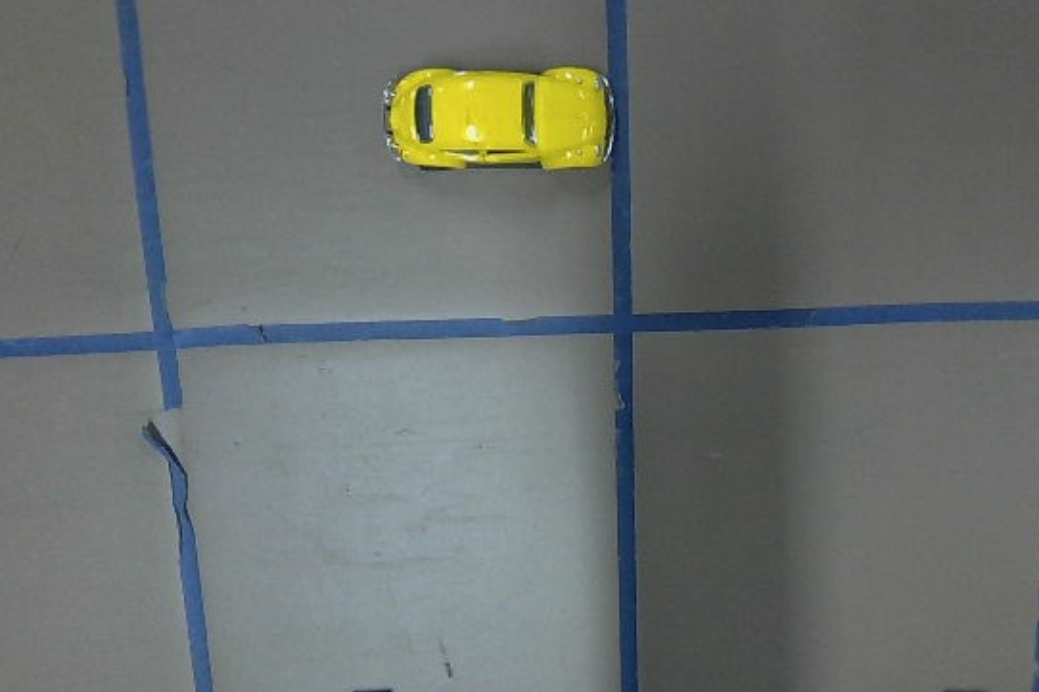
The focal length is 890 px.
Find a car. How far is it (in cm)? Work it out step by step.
Position in the image: (447, 121)
Opposite edges: (384, 118), (612, 118)
Size in the image = 612 - 384 = 228 px
Physical size ~ 11.4 cm
Distance = focal length * physical size / size in the image = 890 * 11.4 / 228 = 44.5 cm
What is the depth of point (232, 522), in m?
0.490
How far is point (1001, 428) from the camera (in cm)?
49.3
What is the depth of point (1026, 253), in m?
0.475
